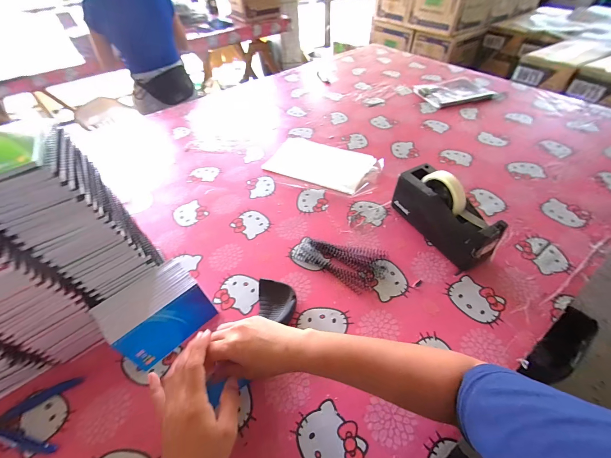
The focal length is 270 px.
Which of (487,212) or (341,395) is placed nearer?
(341,395)

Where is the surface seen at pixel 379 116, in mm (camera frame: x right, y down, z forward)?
(242, -367, 867)

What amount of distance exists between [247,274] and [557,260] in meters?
0.575

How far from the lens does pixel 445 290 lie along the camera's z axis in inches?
18.19

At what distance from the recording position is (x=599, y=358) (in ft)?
3.441

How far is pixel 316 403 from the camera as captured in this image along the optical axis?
0.366 metres

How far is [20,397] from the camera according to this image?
38.6cm

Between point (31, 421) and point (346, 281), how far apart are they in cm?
49.8

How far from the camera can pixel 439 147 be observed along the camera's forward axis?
29.14 inches

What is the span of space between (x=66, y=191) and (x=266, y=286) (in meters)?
0.296

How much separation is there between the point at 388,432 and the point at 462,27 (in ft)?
8.388

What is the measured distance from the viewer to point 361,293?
466 millimetres

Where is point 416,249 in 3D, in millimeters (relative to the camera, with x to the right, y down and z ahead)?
(217, 41, 520)

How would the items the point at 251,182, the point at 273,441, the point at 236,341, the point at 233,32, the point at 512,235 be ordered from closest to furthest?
1. the point at 236,341
2. the point at 273,441
3. the point at 512,235
4. the point at 251,182
5. the point at 233,32

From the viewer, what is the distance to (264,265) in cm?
51.7

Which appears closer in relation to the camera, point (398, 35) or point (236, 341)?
point (236, 341)

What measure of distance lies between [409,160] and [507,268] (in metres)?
0.353

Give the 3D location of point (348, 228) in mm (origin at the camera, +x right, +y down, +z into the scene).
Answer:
(91, 0, 564)

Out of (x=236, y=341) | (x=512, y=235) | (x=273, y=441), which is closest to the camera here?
(x=236, y=341)

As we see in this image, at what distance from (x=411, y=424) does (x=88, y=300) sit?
0.481 meters

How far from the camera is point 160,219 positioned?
610 millimetres

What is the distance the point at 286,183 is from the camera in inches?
26.55

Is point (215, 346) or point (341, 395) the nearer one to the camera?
point (215, 346)
